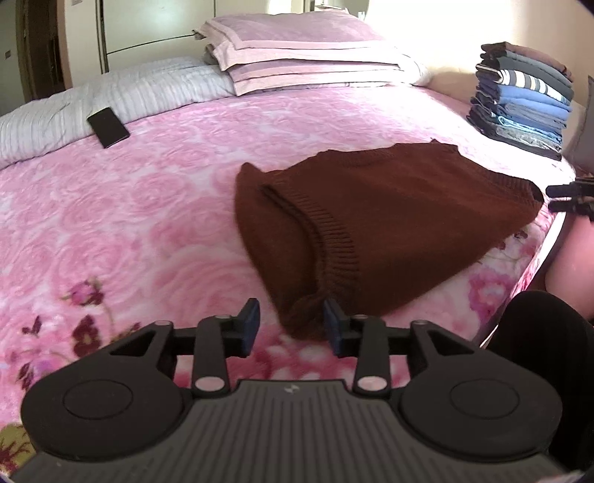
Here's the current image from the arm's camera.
Q1. What's the depth to the spot at pixel column 428, row 88?
A1. 48.1 inches

Q2. What's the depth to the spot at pixel column 384, row 258?
A2. 9.0 inches

Q3. What's the depth to the spot at pixel column 435, row 29?
A3. 45.4 inches

Q4. What's the depth to the spot at pixel column 127, row 177?
A4. 16.4 inches

Q5. What's the depth to the spot at pixel column 216, row 150?
A5. 19.2 inches

Q6. What's the depth to the spot at pixel column 147, row 282?
A6. 9.6 inches

Q7. Along the viewing direction, how far away is the spot at pixel column 188, row 133?
A7. 22.5 inches

